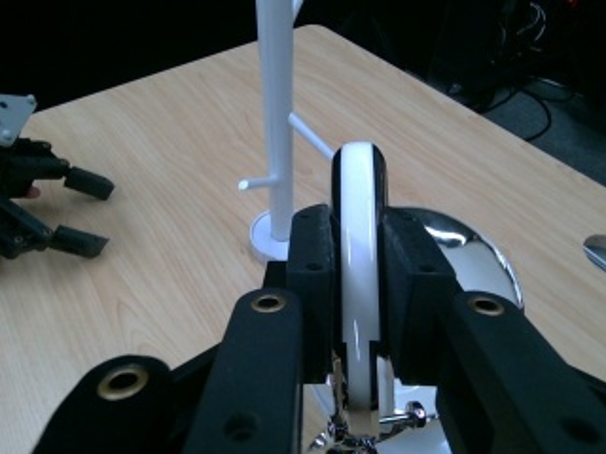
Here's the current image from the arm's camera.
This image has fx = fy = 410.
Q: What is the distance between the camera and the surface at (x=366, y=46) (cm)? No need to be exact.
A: Looks like 153 centimeters.
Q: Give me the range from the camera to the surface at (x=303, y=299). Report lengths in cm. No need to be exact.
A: Looks like 8 centimeters.
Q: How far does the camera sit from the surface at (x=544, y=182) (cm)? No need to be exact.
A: Estimated at 43 centimeters.
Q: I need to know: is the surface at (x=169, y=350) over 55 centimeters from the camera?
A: no
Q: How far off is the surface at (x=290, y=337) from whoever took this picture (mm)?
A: Approximately 64 millimeters.
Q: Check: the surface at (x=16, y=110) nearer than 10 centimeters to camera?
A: no
